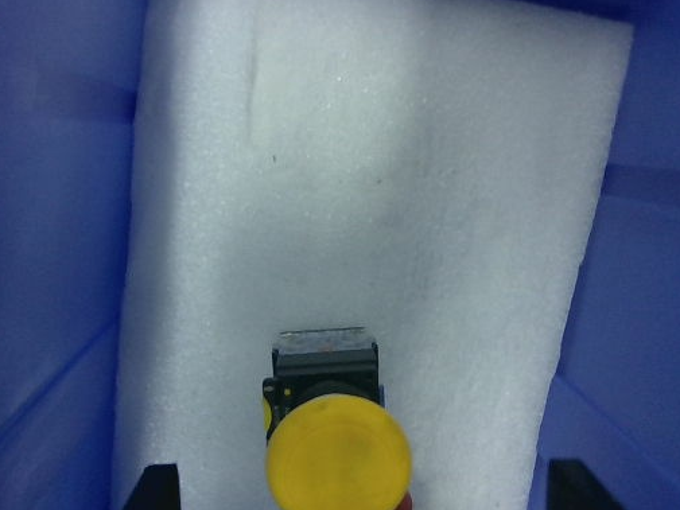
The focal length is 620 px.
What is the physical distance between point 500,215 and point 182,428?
0.474 feet

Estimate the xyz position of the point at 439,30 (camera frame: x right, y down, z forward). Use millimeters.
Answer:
(35, -79, 221)

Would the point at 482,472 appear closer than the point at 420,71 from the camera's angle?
No

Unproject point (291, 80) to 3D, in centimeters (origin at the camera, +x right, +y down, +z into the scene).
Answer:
(-1.7, -6.2, 21.9)

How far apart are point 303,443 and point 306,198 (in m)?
0.096

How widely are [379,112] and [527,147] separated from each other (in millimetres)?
56

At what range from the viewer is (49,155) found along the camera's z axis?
0.150m

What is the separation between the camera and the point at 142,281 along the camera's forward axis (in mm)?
226

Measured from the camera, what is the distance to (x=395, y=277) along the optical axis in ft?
0.771

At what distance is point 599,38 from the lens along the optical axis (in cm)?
22.7

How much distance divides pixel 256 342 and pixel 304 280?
1.18 inches

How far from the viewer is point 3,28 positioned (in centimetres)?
11.7

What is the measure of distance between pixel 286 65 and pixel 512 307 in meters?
0.123

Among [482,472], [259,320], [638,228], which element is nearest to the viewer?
[638,228]

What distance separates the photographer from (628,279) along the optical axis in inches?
8.44

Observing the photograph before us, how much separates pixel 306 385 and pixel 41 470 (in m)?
0.080

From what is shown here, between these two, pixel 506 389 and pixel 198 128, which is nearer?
pixel 198 128

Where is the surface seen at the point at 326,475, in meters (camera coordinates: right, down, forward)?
(-0.004, 0.057, 0.161)

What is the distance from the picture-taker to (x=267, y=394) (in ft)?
0.643

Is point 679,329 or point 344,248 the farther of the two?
point 344,248

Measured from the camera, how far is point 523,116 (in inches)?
9.01

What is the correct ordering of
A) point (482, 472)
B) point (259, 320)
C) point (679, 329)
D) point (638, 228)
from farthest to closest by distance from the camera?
point (482, 472), point (259, 320), point (638, 228), point (679, 329)

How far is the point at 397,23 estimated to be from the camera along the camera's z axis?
220 millimetres
